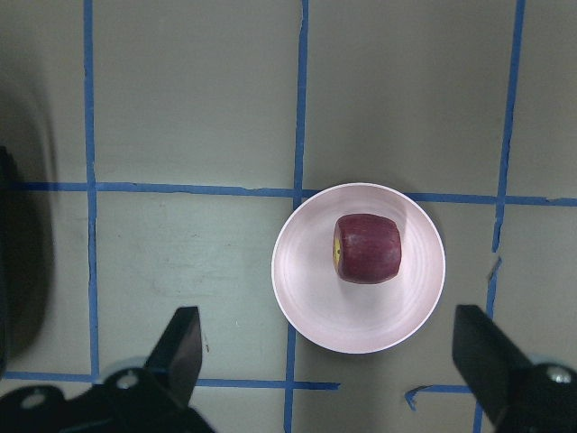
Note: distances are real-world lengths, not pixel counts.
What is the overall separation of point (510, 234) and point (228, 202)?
1.090 ft

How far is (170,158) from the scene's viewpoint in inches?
18.86

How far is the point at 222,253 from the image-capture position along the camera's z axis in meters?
0.494

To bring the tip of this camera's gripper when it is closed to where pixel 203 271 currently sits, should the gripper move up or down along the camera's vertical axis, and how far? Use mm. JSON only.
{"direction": "down", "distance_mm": 27}

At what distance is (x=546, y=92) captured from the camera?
0.474m

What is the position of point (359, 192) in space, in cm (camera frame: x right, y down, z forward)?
(7.0, -2.5, 46.9)

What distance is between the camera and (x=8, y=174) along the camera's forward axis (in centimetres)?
47.8

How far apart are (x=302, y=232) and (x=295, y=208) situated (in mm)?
29

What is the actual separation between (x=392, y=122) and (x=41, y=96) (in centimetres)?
39.4

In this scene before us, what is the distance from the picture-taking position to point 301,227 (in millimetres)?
481

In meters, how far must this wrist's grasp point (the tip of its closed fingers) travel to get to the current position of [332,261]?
0.335

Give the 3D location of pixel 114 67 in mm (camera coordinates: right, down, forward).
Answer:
(-201, -163, 465)

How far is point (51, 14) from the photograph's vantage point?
18.00 inches

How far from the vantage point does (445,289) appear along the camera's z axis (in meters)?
0.502

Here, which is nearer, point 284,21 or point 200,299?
point 284,21

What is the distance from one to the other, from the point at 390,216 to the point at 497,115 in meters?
0.165

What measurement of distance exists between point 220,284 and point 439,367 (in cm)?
28.5

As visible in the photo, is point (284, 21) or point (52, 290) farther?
point (52, 290)

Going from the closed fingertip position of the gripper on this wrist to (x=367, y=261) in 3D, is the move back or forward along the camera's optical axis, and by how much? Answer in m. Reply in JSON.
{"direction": "forward", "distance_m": 0.256}

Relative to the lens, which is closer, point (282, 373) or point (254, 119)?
point (254, 119)

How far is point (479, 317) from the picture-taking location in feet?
0.434

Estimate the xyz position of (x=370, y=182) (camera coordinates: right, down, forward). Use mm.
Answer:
(86, -37, 486)

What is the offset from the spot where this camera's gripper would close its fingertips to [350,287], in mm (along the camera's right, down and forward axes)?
(53, 46, 338)

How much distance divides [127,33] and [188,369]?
1.443 ft

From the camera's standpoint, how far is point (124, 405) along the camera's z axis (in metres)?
0.088
